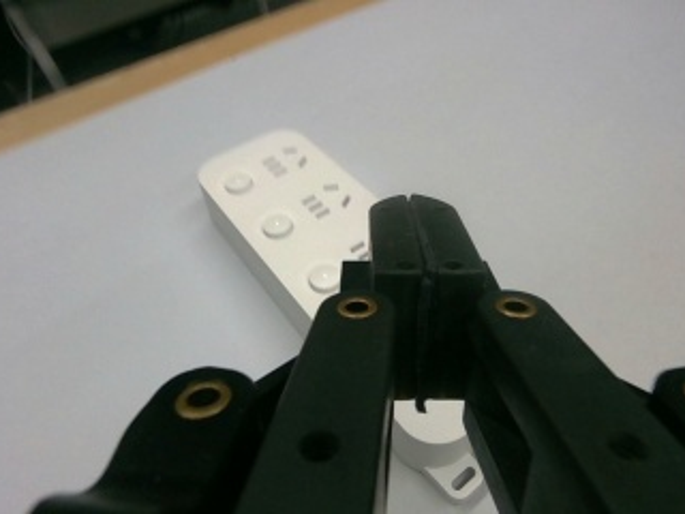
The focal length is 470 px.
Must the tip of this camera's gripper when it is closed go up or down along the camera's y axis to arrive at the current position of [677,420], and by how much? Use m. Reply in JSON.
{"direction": "down", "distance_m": 0.018}

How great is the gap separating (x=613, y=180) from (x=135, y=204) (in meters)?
0.304

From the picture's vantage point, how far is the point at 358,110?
0.358 m

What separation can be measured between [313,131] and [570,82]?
0.207m

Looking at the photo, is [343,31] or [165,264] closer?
[165,264]

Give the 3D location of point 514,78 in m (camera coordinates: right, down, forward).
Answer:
(0.140, -0.145, 0.367)

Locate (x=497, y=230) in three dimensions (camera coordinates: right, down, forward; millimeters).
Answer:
(89, -15, 261)

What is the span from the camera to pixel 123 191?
0.321 metres

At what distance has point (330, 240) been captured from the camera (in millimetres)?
228

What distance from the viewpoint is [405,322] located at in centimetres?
8.3

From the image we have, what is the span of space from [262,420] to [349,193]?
0.630 ft

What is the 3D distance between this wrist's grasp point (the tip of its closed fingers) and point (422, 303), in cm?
2.9

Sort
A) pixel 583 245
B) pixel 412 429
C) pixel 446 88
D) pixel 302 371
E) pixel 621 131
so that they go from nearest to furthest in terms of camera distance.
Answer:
pixel 302 371
pixel 412 429
pixel 583 245
pixel 621 131
pixel 446 88

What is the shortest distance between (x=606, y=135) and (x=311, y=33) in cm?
29.6

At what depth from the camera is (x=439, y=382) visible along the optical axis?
0.283ft

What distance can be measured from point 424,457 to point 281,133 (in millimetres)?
203

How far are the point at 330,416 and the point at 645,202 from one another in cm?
27.9

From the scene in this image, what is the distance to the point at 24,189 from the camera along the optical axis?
1.097 feet

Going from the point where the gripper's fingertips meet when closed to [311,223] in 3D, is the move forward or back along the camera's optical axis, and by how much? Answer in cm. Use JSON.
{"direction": "forward", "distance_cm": 12.6}

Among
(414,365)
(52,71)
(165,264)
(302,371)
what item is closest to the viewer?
(302,371)

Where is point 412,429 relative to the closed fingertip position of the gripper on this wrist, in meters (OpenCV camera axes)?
(0.007, 0.059, 0.054)

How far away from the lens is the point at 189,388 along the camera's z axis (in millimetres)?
63

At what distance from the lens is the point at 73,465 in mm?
200

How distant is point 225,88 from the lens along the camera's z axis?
0.400 meters

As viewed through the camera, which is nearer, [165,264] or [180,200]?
[165,264]

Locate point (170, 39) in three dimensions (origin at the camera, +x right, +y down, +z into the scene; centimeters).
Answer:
(-67.5, -85.7, 187.3)
